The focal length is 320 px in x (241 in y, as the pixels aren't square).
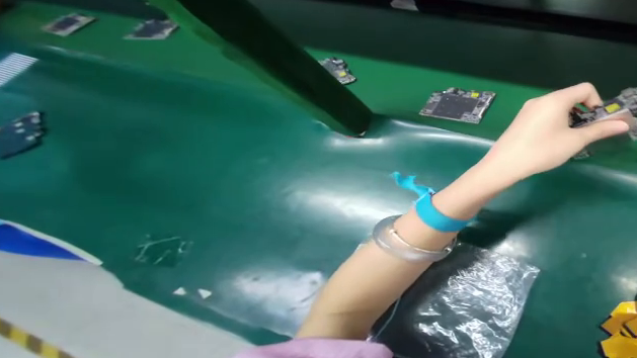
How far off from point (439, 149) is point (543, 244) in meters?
0.210

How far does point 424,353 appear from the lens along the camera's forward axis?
0.313 m

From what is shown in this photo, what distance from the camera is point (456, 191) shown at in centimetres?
24.7

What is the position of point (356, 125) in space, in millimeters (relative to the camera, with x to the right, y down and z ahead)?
(36, -92, 468)

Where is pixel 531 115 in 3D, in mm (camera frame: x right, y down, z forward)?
(140, -69, 216)

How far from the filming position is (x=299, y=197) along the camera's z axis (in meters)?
0.504

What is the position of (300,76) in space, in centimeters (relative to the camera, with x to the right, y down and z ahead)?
(-1.9, -13.7, 39.9)

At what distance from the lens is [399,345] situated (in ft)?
1.104

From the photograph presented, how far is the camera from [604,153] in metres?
0.289

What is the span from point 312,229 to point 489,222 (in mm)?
213

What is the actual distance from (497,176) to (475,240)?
151mm

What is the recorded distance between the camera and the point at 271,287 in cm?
46.0

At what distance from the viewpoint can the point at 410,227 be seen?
281 millimetres

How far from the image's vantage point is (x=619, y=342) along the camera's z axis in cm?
19.9

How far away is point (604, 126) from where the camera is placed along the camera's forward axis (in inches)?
7.81

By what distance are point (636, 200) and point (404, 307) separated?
29.1 cm
